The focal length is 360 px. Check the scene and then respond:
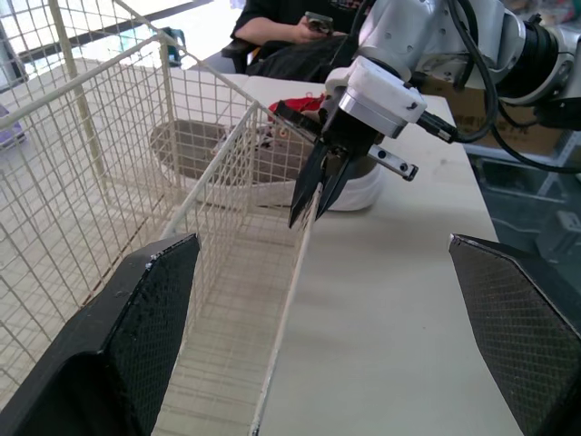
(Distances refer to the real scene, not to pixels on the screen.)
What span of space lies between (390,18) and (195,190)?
190 millimetres

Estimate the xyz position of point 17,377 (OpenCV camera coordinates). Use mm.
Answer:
(-191, 113, 245)

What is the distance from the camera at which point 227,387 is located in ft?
0.82

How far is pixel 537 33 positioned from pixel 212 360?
1.227 ft

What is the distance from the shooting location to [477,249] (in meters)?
0.09

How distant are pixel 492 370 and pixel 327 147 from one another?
206 millimetres

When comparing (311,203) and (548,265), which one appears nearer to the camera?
(548,265)

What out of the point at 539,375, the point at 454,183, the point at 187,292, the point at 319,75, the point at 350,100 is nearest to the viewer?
the point at 539,375

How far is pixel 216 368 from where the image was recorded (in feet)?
0.86

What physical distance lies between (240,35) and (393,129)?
112.3 cm

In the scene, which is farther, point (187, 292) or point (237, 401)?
point (237, 401)

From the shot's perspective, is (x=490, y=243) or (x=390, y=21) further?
(x=390, y=21)

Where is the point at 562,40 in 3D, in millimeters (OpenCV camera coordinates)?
(229, -148, 300)

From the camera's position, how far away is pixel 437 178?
0.47m

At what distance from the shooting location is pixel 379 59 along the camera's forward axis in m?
0.26

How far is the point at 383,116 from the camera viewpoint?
0.22m

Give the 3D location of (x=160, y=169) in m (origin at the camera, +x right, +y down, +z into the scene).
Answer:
(-0.139, -0.049, 0.375)

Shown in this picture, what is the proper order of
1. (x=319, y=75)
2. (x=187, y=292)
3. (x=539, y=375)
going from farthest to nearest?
(x=319, y=75), (x=187, y=292), (x=539, y=375)

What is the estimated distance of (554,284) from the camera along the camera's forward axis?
0.07 m

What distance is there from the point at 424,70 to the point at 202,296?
10.43 inches

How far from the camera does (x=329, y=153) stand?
268mm

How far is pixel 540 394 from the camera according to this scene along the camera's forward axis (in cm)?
6.5

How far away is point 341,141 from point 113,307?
0.22 meters
